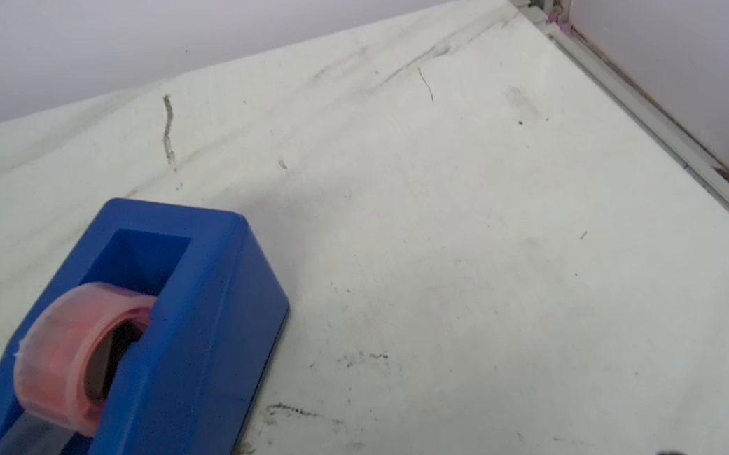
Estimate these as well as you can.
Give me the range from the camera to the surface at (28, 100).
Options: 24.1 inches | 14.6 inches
14.6 inches

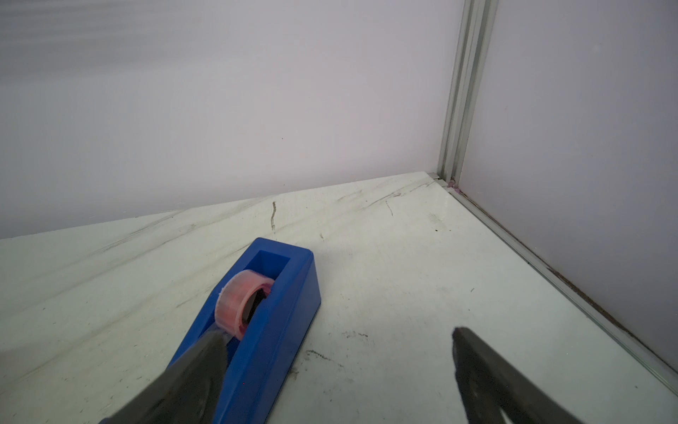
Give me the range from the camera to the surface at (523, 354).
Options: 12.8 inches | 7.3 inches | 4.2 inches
7.3 inches

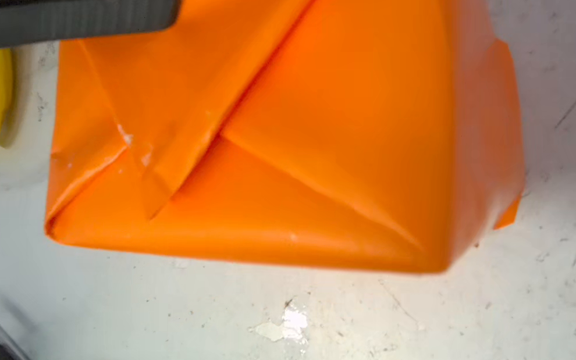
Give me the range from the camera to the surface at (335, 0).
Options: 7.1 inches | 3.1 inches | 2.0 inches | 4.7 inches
3.1 inches

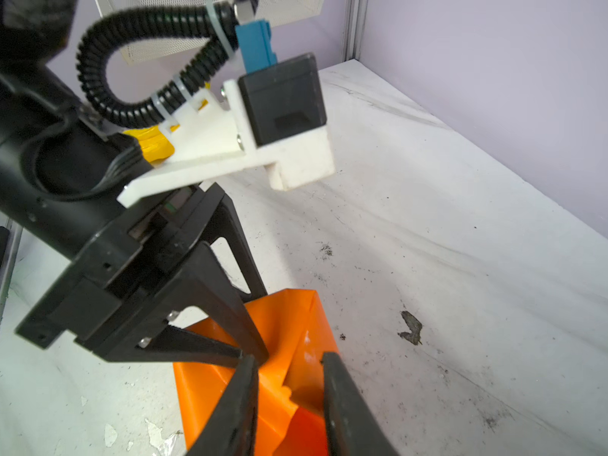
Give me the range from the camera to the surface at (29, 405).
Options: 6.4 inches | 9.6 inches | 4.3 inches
9.6 inches

